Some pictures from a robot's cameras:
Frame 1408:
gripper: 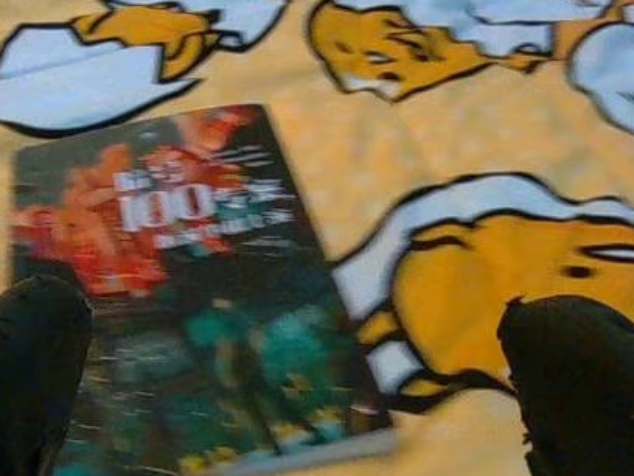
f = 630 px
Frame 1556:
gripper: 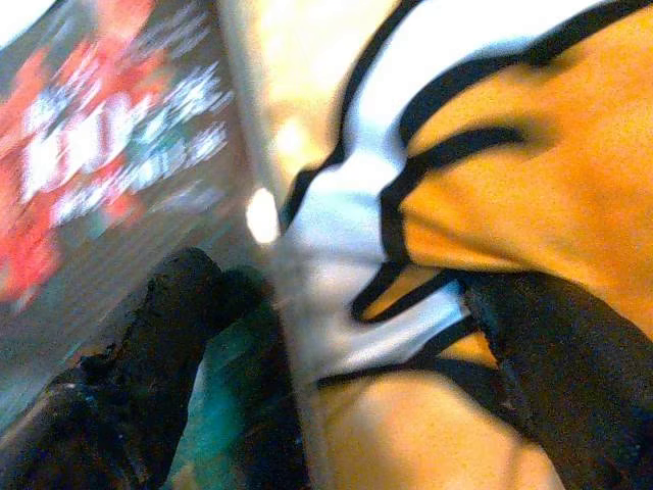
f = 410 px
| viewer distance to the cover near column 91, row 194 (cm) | 12.9 |
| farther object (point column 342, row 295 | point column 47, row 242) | point column 47, row 242 |
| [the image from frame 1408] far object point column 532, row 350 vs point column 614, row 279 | point column 614, row 279 |
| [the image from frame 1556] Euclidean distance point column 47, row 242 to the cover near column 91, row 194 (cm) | 2.1 |
